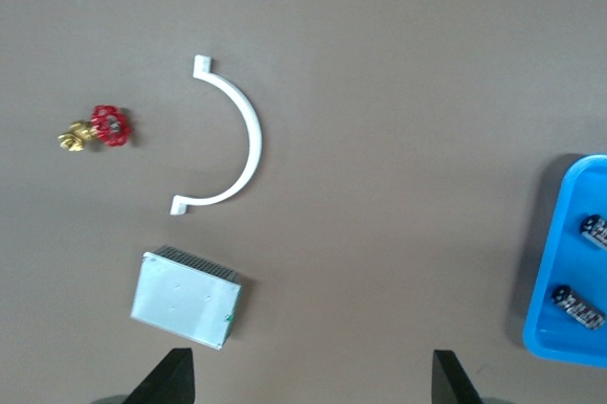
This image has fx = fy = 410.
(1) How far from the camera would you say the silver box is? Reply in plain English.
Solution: Its depth is about 0.526 m.
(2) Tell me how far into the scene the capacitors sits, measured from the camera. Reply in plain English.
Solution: Roughly 0.474 m from the viewpoint.
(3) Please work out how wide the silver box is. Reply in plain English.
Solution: Probably around 0.133 m.
